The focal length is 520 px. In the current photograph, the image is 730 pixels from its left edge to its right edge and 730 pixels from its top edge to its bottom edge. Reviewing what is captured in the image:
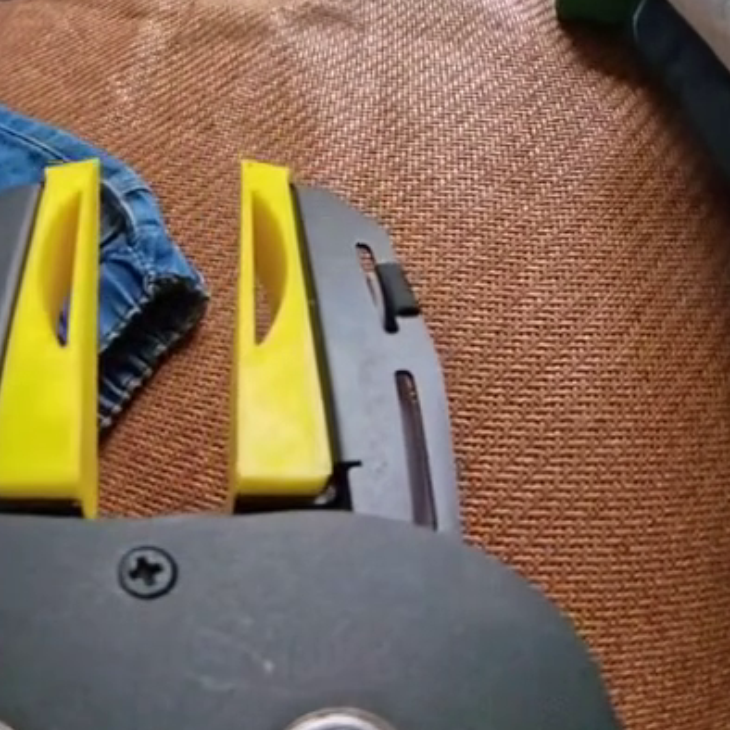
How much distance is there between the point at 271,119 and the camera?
0.387 m

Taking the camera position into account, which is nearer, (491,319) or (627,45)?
(491,319)

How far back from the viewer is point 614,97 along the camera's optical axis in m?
0.357

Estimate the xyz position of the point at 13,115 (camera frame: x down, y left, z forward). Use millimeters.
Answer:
(-226, 333, 378)

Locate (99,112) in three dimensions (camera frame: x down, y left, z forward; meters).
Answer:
(-0.232, 0.246, 0.403)

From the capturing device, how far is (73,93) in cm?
41.6

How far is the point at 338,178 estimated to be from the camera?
0.359 metres

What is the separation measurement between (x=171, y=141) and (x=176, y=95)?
6.3cm

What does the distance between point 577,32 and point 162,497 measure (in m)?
0.472

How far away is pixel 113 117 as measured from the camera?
40.0 cm

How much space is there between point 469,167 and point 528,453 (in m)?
0.190

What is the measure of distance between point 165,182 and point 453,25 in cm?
29.6

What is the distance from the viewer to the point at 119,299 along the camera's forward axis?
0.295 metres

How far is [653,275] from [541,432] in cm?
12.0

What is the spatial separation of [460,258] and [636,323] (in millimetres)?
115

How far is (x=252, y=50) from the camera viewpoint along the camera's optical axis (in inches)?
16.60

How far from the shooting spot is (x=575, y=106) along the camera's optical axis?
0.359m

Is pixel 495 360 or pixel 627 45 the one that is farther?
pixel 627 45

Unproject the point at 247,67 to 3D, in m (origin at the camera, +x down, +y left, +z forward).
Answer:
(-0.267, 0.098, 0.413)

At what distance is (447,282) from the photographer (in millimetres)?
322
